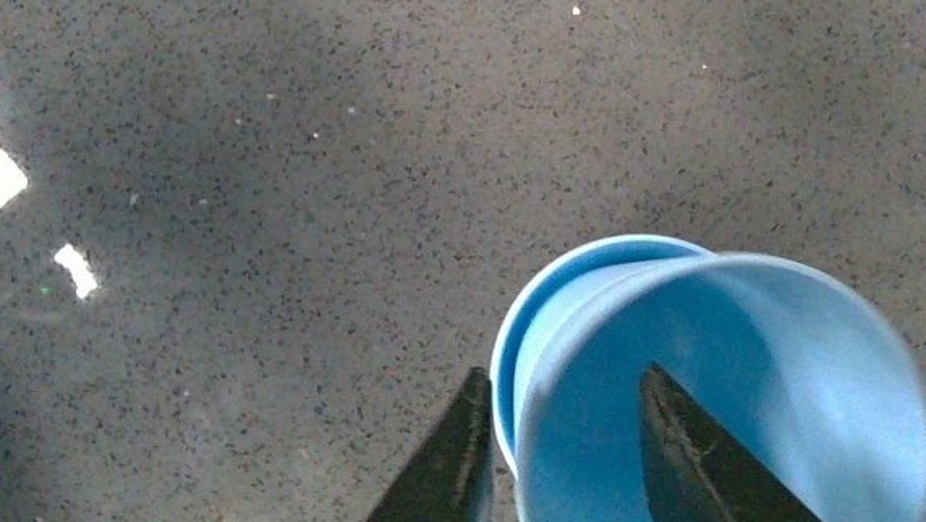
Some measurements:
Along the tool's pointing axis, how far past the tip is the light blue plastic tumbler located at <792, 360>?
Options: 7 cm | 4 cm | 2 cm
4 cm
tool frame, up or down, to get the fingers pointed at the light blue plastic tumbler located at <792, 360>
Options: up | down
down
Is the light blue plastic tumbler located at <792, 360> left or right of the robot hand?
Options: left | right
right
